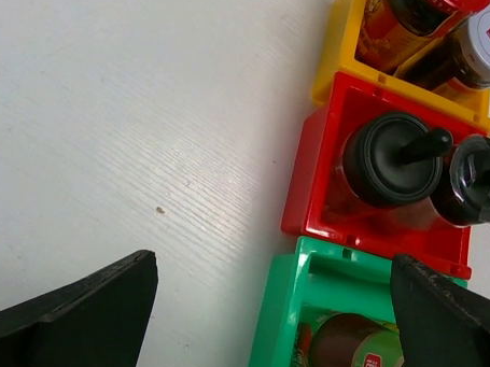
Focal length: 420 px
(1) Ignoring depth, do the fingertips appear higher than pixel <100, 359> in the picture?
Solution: yes
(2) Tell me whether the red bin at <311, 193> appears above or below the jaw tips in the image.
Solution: above
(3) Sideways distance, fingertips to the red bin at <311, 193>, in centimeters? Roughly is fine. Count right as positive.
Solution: 2
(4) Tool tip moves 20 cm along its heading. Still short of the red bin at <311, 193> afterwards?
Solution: no
